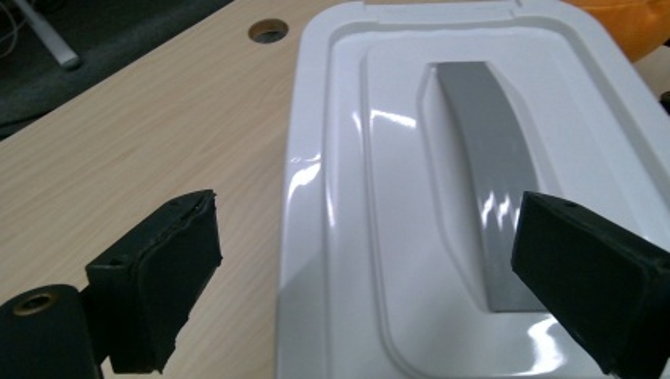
Query: Along the viewing direction, how far away is the spot at pixel (440, 313)? Report lengths in inches. Answer in a sentence.
Result: The depth is 4.7 inches.
Query: For this image, is the camera closer to the spot at pixel (13, 269) or not, when compared with the spot at pixel (59, 52)?
Result: Yes.
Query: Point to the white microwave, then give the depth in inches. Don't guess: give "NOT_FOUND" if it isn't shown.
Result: NOT_FOUND
